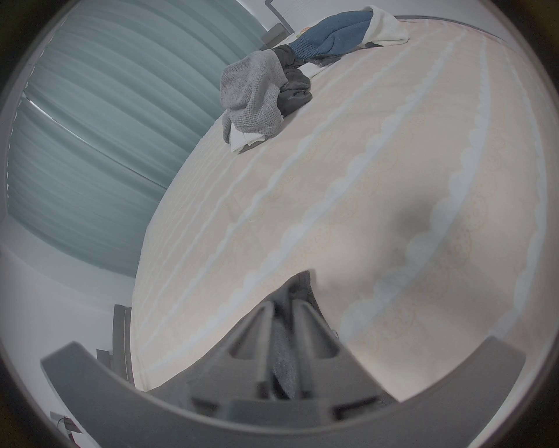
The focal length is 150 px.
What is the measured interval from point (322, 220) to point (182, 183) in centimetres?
66.0

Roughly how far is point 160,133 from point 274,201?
145.2 centimetres

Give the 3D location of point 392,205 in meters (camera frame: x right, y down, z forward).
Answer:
(0.078, -0.013, 0.090)

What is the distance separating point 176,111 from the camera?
2.917ft

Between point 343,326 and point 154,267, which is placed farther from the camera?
point 154,267

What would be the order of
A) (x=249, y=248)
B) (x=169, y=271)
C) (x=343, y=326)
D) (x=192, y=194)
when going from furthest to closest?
1. (x=192, y=194)
2. (x=169, y=271)
3. (x=249, y=248)
4. (x=343, y=326)

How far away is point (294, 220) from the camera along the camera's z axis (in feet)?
0.446

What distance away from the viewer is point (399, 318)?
0.209ft

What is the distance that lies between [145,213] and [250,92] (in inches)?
69.05

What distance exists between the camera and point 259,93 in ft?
0.573

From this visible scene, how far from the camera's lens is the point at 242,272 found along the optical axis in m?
0.150

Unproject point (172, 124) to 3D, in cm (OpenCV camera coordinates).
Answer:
(-88.4, -82.5, 93.5)

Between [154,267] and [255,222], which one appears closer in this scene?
[255,222]

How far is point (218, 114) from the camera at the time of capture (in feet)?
3.475

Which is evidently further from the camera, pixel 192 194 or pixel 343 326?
pixel 192 194

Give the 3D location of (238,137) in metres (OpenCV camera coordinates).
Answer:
(-0.074, -0.158, 0.246)

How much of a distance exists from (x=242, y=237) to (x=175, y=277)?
0.689 feet

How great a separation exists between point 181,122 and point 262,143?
4.204ft

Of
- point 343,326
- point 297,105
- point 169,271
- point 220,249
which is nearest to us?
point 343,326

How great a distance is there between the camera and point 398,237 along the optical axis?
0.265 feet

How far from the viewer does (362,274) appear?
8.7 centimetres

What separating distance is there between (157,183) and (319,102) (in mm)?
1574

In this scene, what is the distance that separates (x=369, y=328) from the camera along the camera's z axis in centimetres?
7.2
